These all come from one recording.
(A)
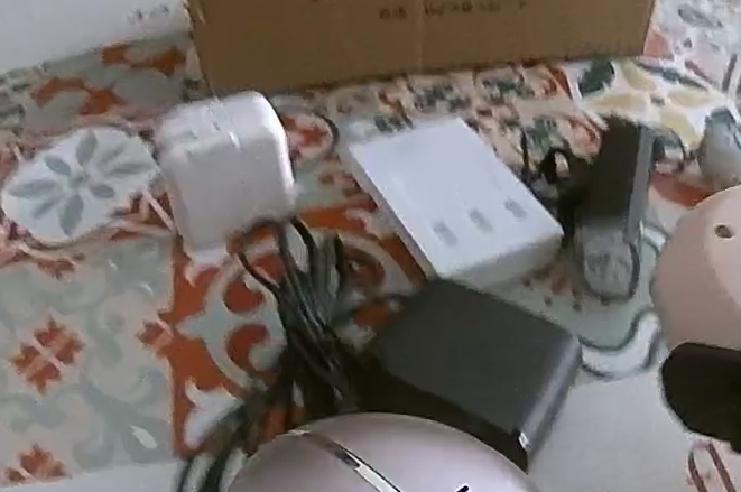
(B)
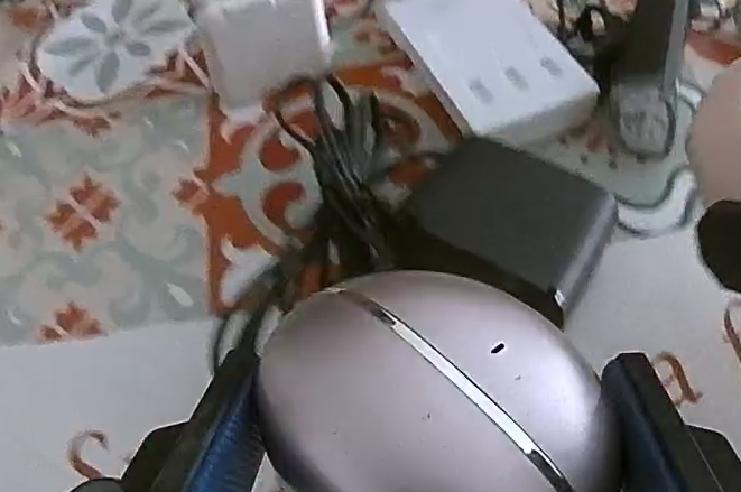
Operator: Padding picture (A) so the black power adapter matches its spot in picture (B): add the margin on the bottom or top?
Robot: bottom
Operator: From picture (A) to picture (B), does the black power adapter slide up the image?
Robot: yes
